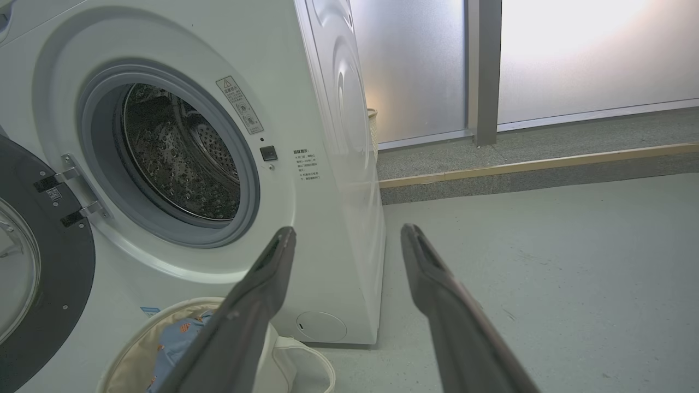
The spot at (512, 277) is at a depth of 69.9 centimeters.
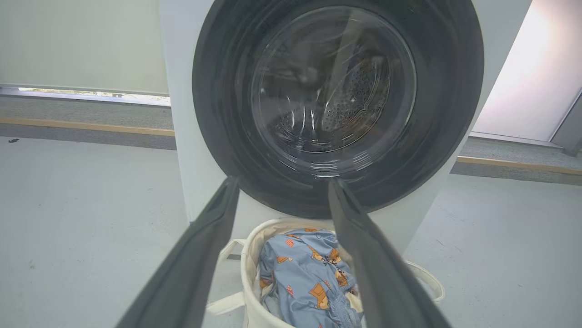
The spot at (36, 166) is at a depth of 95.0 centimeters.
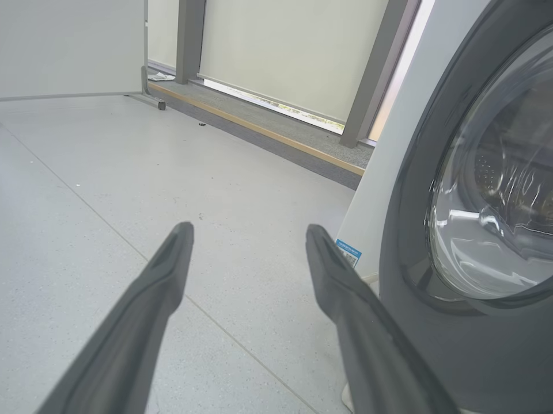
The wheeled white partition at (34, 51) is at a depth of 124.5 centimeters.
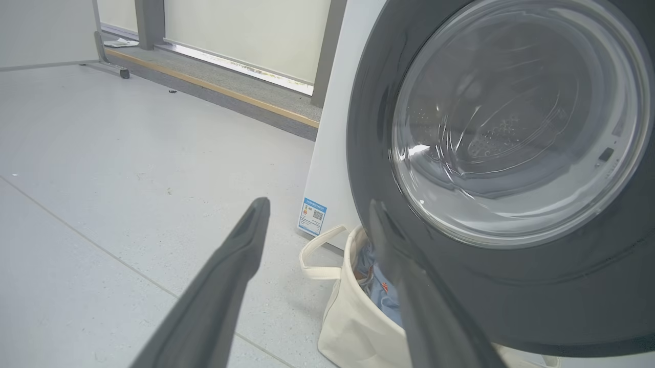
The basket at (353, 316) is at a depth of 40.8 centimeters.
